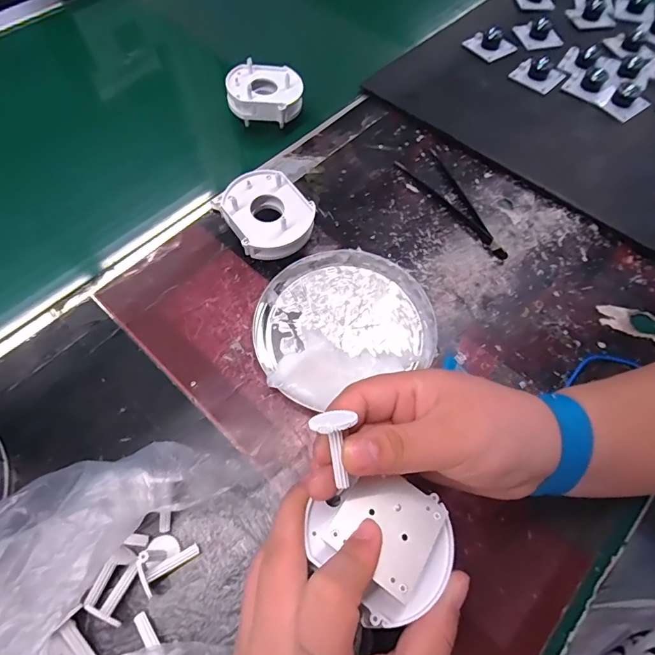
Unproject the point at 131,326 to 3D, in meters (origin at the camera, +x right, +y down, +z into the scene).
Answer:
(-0.146, -0.001, 0.310)

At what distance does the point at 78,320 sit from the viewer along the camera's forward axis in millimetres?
314

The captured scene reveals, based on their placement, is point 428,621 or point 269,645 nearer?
point 269,645

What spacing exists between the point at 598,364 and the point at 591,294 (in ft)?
0.188

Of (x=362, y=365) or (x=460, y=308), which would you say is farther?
(x=460, y=308)

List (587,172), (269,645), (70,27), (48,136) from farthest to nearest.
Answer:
(48,136) > (70,27) > (587,172) > (269,645)

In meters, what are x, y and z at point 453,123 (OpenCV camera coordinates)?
(0.122, -0.198, 0.406)

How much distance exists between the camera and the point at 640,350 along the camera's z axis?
12.03 inches

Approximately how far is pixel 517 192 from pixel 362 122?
0.165 meters

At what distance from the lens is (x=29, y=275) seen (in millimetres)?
732

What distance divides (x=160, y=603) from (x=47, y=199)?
2.361 ft

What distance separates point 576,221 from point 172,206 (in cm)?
73.5

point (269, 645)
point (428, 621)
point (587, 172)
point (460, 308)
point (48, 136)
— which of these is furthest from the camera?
point (48, 136)

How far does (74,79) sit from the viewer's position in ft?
2.147

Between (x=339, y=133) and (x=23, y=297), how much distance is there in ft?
2.146

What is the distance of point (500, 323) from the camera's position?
0.313m

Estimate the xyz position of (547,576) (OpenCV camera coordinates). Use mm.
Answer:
(126, 143, 239)

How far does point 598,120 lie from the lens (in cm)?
41.0

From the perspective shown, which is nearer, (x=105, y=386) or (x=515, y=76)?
(x=105, y=386)

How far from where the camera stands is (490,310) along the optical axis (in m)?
0.317

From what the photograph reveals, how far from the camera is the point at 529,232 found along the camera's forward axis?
0.351 meters

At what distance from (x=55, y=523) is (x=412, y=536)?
0.170m

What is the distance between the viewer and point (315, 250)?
34.6cm
